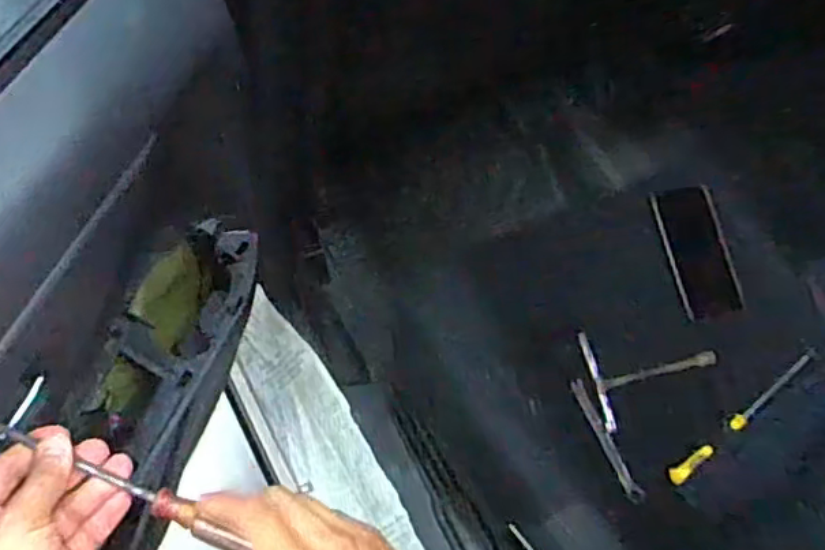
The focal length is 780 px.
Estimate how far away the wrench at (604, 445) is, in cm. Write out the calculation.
Edges: (574, 379), (637, 499)
Actual span parallel to the image plane ≈ 15.0 cm
Span in the image = √((637 - 574)² + (499 - 379)²) = 136 px
Distance from the camera = focal length · actual span / span in the image = 780 · 15.0 / 136 = 86.0 cm
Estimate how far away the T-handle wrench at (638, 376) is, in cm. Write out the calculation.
Edges: (580, 356), (717, 356)
Actual span parallel to the image plane ≈ 15.5 cm
Span in the image = 717 - 580 = 137 px
Distance from the camera = focal length · actual span / span in the image = 780 · 15.5 / 137 = 88.2 cm
